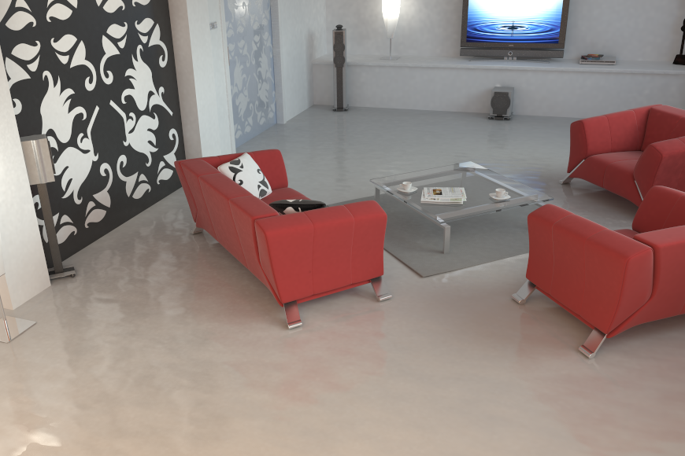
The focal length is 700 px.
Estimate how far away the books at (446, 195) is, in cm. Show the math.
Edges: (421, 195), (466, 195)
Actual span ≈ 38.2 cm
Span in pixels = 466 − 421 = 45 px
Depth = focal length × actual span ÷ span in pixels = 700 × 38.2 ÷ 45 = 594.2 cm
